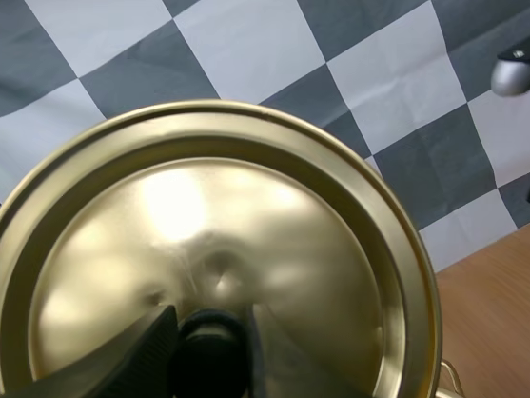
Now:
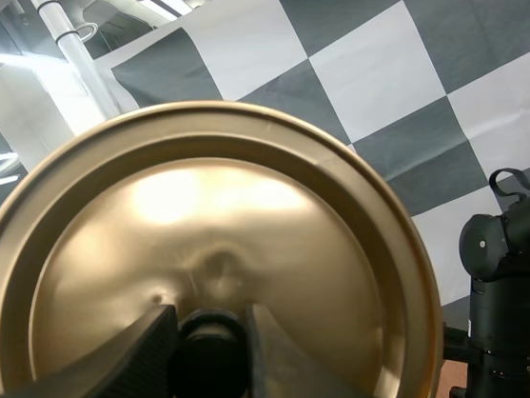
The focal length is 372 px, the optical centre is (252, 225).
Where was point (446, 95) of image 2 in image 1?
[326, 63]
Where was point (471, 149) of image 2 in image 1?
[353, 121]
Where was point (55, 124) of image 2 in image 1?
out of view
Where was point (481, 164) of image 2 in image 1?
[364, 135]
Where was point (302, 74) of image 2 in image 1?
[167, 39]
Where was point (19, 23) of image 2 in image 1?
out of view
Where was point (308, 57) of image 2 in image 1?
[173, 18]
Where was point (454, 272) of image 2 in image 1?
hidden
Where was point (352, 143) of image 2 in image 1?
hidden
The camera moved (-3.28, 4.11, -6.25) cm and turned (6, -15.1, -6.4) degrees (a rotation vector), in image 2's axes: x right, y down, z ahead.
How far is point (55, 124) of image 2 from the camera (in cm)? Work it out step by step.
Match in image 1: out of view, so can't triangulate
Estimated depth: about 407.1 cm
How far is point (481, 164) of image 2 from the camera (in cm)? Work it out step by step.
Match in image 1: (364, 135)
Lens distortion: small
Without the rotation = (364, 135) rotated by (-6, 15.1, 6.4) degrees = (488, 187)
Parallax in y = 187 - 164 = 23 px
Pixels from centre = 187 - 225 = -38 px
Depth = (focal length * move down - pixels from centre * move ahead) / parallax = (372 * 4.11 - (-38) * (-6.25)) / 23 = (1528.92 - 237.5) / 23 = 1291.42 / 23 = 56.1 cm
